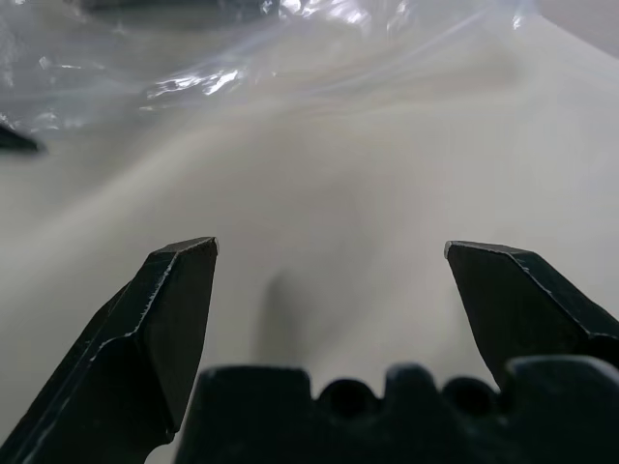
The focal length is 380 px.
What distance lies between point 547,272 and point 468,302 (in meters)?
0.025

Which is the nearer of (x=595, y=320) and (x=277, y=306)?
(x=595, y=320)

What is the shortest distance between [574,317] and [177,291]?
6.6cm

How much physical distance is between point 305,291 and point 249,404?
3.35 inches

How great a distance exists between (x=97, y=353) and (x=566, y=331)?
0.072 m

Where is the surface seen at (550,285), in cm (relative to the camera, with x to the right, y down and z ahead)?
(4.3, 0.9, 6.5)

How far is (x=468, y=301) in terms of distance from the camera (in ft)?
0.299

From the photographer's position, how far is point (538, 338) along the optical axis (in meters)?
0.066

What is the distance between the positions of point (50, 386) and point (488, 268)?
0.081 metres

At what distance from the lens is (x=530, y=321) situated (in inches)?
2.66

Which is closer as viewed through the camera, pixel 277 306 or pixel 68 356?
pixel 68 356

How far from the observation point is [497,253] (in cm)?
7.8

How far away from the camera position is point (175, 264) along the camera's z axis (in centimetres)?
7.1

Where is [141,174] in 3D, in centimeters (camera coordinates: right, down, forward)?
(-6.8, -2.4, 16.0)

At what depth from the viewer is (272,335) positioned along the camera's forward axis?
0.128 metres

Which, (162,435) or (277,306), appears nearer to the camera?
(162,435)

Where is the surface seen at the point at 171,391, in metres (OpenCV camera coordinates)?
(-0.023, 0.027, 0.065)

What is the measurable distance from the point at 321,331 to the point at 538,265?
0.245 feet

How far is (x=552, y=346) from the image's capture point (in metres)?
0.063

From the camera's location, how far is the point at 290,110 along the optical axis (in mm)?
181

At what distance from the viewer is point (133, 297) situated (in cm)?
6.3
